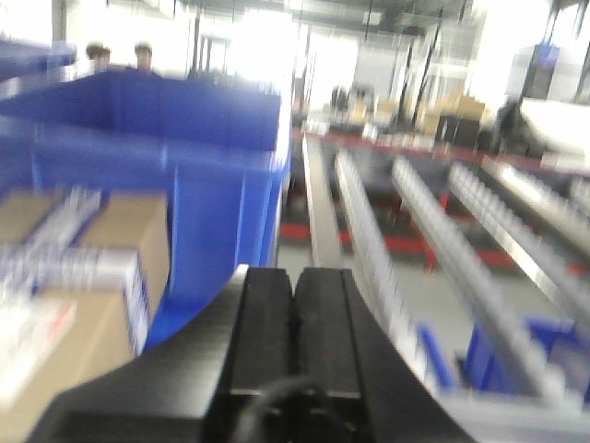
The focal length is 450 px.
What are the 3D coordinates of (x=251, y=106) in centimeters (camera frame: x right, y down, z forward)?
(-6.0, -16.9, 82.1)

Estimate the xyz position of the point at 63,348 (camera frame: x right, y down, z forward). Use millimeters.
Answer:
(-134, 89, 278)

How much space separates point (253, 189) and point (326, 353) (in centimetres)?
32.6

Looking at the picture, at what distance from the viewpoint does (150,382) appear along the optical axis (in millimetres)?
69

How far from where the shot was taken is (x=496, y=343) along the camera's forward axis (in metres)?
0.564

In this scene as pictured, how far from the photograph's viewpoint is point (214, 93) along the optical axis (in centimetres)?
80.7

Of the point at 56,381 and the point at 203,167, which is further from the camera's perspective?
the point at 203,167

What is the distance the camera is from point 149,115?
840 mm

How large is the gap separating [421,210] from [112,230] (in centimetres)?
80.3

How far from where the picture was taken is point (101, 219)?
0.389m

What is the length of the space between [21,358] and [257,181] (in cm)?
21.5

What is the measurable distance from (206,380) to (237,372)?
0.45 inches

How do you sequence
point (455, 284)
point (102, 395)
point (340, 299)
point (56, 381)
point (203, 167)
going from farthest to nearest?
point (455, 284), point (203, 167), point (56, 381), point (340, 299), point (102, 395)

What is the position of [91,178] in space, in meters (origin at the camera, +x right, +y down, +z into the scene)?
(-0.169, -0.020, 0.403)

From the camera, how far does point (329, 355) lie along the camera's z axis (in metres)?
0.084

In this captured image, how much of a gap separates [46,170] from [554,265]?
33.57 inches

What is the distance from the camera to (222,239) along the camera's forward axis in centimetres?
43.1

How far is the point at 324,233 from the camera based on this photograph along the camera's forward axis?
71.2cm

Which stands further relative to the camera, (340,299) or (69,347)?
(69,347)

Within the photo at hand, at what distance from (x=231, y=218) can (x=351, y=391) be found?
0.353m

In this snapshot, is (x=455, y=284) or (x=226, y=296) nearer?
(x=226, y=296)

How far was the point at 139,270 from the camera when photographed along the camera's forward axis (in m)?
0.373

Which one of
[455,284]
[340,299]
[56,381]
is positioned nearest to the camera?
[340,299]
